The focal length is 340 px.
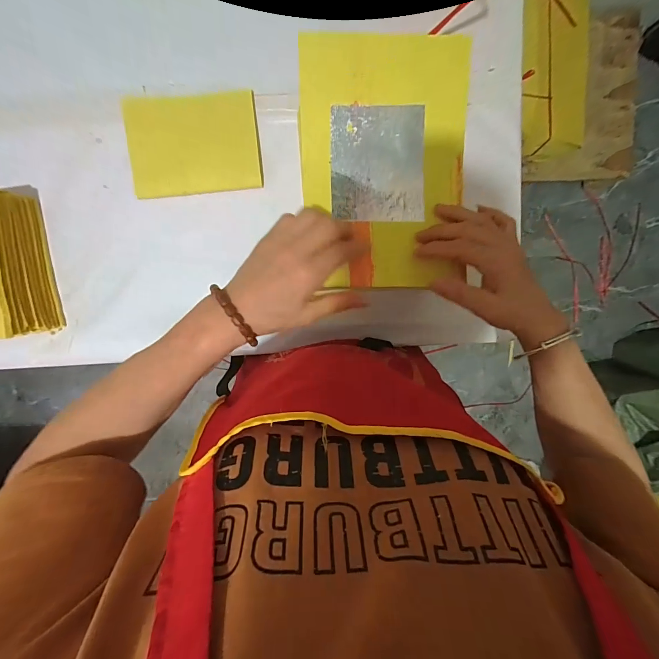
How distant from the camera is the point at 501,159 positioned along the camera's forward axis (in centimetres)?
41.4

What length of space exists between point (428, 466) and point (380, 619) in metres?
0.075

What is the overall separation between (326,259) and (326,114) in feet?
0.499

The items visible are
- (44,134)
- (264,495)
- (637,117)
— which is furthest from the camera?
(637,117)

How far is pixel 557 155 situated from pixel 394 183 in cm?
116.2

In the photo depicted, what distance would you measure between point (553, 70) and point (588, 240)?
0.643 m

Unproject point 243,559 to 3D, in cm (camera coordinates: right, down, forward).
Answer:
(-3.7, 9.9, 14.4)

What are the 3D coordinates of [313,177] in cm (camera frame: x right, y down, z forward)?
(-1.6, -14.6, 32.1)

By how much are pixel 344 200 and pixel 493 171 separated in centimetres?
22.0

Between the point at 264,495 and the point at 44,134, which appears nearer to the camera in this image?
the point at 264,495

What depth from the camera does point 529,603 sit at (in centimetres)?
13.7

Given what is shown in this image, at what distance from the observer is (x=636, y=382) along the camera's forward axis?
42.01 inches

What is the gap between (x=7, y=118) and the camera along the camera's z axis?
419mm

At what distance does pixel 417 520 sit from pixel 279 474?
0.236ft

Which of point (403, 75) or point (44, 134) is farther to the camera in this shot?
point (44, 134)

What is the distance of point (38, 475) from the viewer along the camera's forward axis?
227 mm

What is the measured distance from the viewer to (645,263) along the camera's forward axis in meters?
1.360

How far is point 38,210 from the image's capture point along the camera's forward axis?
428mm

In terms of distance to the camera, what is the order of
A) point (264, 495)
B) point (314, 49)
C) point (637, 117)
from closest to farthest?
1. point (264, 495)
2. point (314, 49)
3. point (637, 117)

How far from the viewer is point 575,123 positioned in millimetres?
1042

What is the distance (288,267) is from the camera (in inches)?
9.92

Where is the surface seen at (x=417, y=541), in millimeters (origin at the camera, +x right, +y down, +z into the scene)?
(39, 94, 149)
